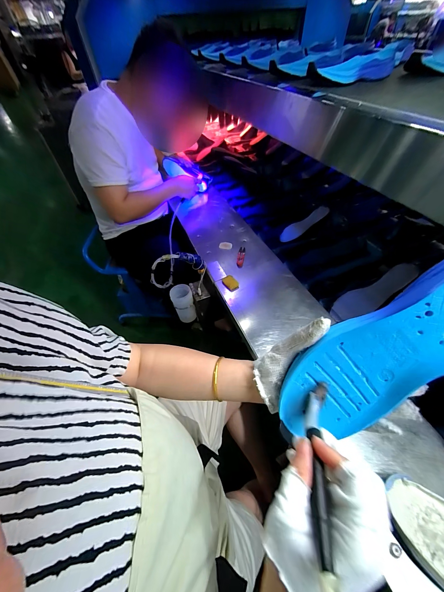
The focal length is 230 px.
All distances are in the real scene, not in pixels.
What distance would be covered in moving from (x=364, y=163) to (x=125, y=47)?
144.1 centimetres

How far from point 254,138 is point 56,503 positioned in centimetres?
205.2

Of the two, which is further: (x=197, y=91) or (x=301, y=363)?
(x=197, y=91)

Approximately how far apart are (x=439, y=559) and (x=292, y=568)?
362mm

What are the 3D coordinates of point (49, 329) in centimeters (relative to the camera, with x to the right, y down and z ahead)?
(-15.8, 3.1, 21.1)

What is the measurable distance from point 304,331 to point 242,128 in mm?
2115

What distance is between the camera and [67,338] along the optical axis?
0.740 feet

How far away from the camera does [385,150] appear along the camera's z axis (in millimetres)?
340

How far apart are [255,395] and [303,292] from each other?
0.449 m

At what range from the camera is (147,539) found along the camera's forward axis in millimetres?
158

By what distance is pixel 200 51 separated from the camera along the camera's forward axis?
103.9 cm

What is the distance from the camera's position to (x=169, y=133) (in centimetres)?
94.2

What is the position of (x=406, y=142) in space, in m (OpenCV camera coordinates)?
(0.250, -0.208, 0.312)

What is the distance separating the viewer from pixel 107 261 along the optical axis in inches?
44.72

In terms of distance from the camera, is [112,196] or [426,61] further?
[112,196]

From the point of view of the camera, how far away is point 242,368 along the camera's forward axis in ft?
1.028

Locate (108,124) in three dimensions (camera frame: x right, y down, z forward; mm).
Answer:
(-371, -559, 750)

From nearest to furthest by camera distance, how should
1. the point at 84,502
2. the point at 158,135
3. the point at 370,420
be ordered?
the point at 84,502 → the point at 370,420 → the point at 158,135

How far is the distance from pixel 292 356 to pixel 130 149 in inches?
36.35

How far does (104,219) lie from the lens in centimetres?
102.8

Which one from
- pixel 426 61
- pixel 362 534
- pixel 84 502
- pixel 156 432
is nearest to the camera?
pixel 84 502

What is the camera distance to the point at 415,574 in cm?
33.4

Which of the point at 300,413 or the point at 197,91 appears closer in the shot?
the point at 300,413
